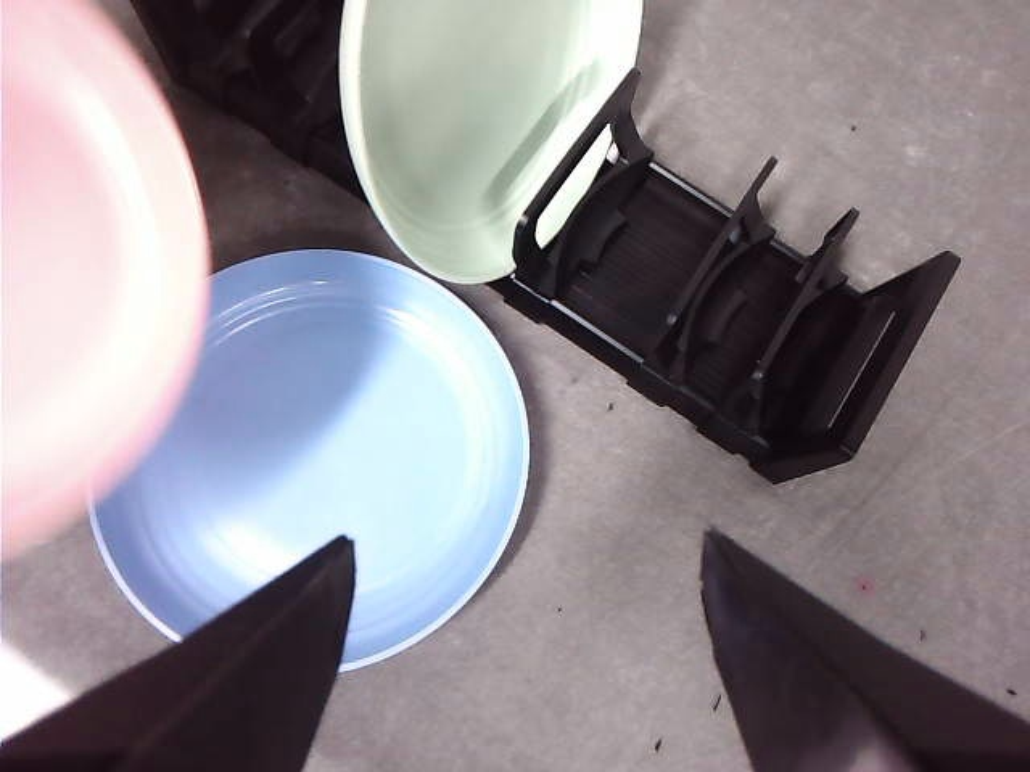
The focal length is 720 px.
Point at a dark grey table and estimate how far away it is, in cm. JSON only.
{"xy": [902, 163], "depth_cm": 45.0}
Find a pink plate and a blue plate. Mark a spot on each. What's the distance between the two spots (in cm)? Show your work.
Pink plate: at (81, 274), depth ~ 25.0 cm
Blue plate: at (322, 435), depth ~ 36.4 cm
Offset across the image ~ 8.1 cm
Depth offset = 36.4 - 25.0 = 11.4 cm
Straight-line distance = sqrt(offset across the image**2 + depth offset**2) = sqrt(8.1**2 + 11.4**2) = 14.0 cm
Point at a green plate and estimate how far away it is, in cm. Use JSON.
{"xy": [477, 123], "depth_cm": 34.8}
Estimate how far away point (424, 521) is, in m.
0.356
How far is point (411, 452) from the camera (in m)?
0.366
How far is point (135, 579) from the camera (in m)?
0.324
